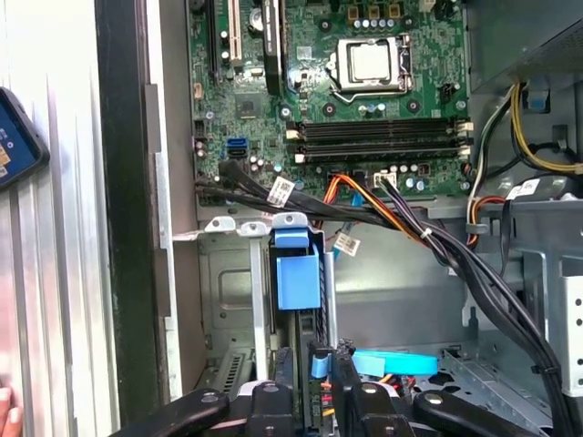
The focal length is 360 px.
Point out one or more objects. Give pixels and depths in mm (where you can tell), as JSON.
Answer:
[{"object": "cage", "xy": [229, 301], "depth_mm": 334}, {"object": "disk", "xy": [310, 377]}]

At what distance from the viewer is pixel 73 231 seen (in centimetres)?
33.2

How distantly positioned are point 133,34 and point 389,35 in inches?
9.41

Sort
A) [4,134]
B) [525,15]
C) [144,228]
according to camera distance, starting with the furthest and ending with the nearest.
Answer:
[4,134], [525,15], [144,228]

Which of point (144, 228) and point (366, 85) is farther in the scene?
point (366, 85)

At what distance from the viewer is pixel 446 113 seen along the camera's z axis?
32.3cm

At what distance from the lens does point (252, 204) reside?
26.6cm

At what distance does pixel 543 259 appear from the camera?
0.24 meters

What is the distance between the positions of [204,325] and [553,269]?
277 mm

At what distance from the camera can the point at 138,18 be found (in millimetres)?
161

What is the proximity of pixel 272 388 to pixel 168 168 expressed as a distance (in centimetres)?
10.8

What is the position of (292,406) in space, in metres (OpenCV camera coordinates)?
(0.000, 0.054, 0.106)

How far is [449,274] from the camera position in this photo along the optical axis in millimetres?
340

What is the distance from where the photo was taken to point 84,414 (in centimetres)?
33.5

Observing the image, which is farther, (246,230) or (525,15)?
(525,15)

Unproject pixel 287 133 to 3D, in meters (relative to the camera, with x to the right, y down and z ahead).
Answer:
(-0.003, -0.075, 0.301)

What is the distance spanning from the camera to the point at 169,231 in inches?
6.61

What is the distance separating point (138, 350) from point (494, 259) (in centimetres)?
25.2
